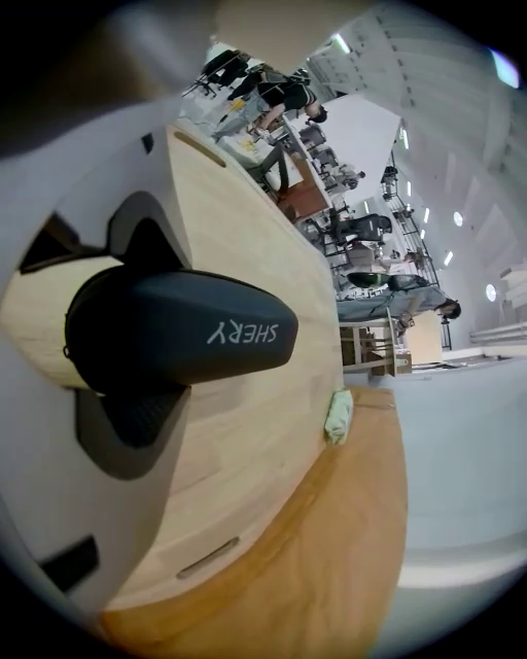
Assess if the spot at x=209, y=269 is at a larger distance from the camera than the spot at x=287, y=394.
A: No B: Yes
A
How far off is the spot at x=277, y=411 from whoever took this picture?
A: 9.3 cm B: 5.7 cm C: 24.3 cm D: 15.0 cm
C
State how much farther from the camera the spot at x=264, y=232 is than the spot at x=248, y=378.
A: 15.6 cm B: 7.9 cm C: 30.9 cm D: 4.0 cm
B
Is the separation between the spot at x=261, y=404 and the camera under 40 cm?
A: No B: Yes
B
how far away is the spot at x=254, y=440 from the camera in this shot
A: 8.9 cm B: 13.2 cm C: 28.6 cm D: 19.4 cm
D
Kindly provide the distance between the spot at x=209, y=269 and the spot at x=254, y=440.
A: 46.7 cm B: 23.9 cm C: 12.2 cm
B
